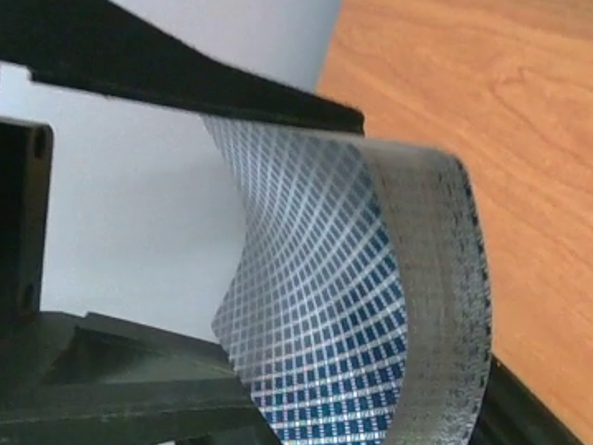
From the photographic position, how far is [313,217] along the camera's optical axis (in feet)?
0.35

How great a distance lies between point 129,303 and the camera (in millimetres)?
623

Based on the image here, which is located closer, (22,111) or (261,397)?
(261,397)

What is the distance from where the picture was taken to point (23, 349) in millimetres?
148

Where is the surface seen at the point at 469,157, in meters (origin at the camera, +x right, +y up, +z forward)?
(0.095, 0.035, 0.360)

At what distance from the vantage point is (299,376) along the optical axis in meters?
0.11

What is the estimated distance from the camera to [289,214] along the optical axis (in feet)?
0.38

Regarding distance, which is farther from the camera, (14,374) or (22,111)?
(22,111)

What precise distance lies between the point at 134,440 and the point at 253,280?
0.04 metres

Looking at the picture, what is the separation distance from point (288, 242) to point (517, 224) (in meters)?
0.23

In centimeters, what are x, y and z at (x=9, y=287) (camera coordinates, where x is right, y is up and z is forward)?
(-6.7, -1.5, 14.9)

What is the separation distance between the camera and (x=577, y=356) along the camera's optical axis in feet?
0.94

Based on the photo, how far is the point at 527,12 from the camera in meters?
0.33

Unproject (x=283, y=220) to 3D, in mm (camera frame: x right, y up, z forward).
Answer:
(-2, 0, 118)

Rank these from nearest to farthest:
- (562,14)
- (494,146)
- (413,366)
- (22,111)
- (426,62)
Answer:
(413,366) < (562,14) < (494,146) < (426,62) < (22,111)

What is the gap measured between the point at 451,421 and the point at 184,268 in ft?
1.80

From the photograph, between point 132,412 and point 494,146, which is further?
point 494,146

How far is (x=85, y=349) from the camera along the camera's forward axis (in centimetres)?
15.4

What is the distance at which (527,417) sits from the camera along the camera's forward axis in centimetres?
31.0

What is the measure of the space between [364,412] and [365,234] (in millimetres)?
28

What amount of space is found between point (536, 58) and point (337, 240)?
0.26 metres

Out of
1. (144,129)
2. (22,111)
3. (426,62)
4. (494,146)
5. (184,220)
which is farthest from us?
(184,220)

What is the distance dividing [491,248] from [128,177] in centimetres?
33.9
